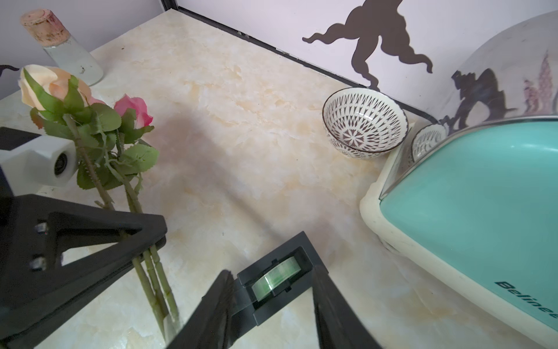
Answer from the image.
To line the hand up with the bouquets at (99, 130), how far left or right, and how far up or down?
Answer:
Left 18.0 centimeters, up 3.0 centimeters
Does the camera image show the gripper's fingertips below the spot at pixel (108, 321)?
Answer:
No
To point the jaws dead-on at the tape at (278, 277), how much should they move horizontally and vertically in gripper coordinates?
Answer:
Right 0.5 centimeters, down 7.0 centimeters
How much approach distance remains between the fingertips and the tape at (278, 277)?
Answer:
5.2 centimeters
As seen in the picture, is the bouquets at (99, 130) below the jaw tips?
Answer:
No
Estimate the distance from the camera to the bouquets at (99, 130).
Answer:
20.2 centimeters
